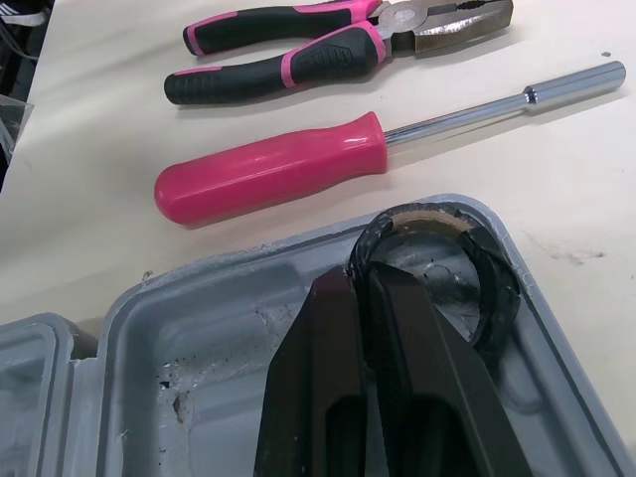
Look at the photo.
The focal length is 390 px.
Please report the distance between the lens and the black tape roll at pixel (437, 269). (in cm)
roughly 10.3 cm
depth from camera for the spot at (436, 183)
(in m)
roughly 0.147 m
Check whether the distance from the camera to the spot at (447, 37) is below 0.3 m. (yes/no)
yes
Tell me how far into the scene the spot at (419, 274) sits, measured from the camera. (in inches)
roughly 4.1 in
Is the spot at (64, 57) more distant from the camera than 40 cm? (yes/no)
no
